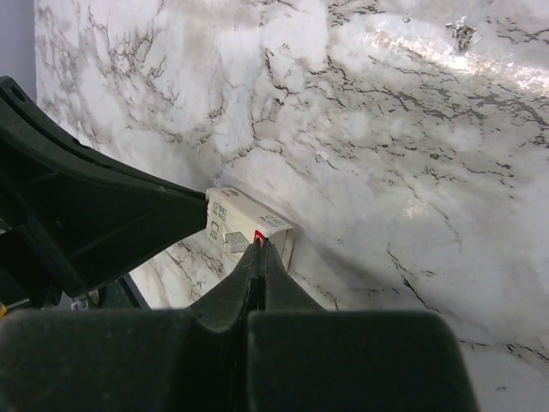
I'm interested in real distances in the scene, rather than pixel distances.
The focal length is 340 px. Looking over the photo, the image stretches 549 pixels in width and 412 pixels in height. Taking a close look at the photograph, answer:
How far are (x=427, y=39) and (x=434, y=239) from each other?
6.9cm

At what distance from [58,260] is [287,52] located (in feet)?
0.48

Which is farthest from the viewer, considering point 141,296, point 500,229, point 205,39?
point 141,296

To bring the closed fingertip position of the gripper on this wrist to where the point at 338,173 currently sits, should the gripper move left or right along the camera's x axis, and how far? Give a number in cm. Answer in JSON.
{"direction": "right", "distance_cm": 3.3}

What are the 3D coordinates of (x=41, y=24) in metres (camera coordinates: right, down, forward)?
(-0.332, -0.259, 0.470)

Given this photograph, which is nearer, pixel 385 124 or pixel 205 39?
pixel 385 124

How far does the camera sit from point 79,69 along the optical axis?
379 mm

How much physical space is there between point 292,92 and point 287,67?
0.040 feet

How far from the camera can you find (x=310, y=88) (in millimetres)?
152

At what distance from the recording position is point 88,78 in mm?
362

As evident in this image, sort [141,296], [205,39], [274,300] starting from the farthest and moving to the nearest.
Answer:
[141,296]
[205,39]
[274,300]

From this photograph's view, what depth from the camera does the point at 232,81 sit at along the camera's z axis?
0.623 ft

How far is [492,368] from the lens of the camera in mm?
112

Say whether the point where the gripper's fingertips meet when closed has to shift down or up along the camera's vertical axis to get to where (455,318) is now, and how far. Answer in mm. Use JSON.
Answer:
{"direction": "down", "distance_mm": 20}

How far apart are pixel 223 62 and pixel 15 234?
0.14 meters

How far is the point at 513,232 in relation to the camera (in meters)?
0.10

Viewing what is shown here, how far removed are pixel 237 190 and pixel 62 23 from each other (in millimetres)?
384

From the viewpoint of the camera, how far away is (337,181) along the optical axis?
0.15 metres

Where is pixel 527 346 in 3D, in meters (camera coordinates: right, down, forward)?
(0.078, 0.043, 0.104)

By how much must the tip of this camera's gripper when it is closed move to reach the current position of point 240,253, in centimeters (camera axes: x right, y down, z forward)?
(-1.3, 0.4, 2.4)

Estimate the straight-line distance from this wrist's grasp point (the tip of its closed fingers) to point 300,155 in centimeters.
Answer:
4.9

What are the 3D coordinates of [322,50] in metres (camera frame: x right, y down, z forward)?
(0.020, -0.068, 0.145)

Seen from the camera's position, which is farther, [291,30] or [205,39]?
[205,39]

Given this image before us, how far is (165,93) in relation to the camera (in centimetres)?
24.6

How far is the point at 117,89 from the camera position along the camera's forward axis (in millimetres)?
309

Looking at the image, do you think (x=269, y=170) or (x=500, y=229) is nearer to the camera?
(x=500, y=229)

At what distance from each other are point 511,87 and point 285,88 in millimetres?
94
